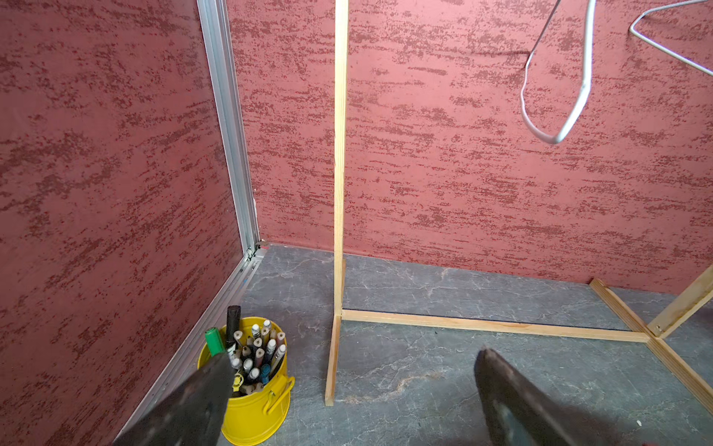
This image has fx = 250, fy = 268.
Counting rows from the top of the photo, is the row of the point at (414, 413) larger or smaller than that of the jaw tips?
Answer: Larger
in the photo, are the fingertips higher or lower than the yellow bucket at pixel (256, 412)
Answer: Higher
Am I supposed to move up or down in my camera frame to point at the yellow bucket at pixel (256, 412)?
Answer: Down
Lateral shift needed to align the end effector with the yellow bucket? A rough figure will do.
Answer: Left 11cm
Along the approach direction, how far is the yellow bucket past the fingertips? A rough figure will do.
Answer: About 9cm
